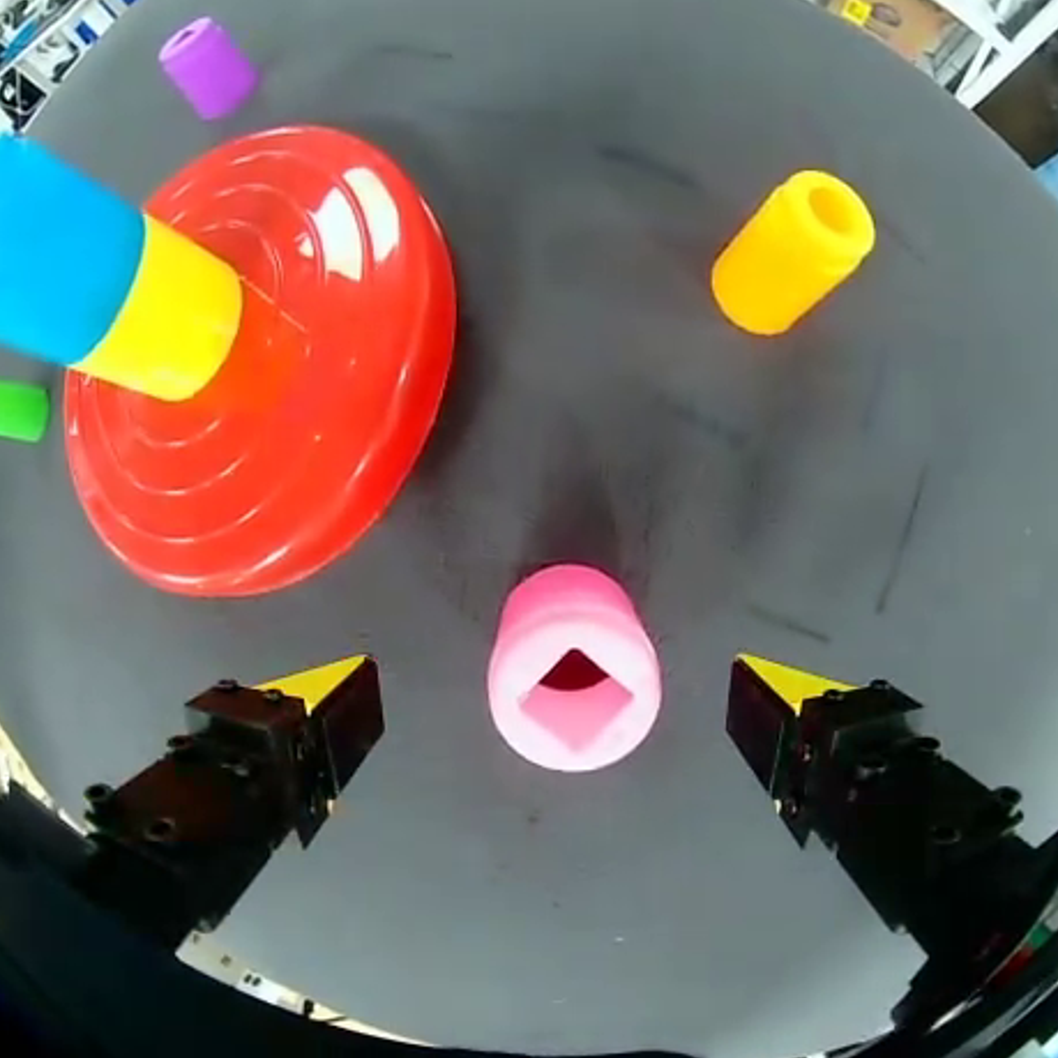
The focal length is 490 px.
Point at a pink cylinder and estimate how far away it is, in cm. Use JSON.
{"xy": [577, 669], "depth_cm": 9.1}
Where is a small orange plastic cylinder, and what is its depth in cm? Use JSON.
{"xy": [812, 231], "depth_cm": 9.1}
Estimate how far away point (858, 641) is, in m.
0.142
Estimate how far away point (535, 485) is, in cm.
14.0
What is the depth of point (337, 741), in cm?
7.7
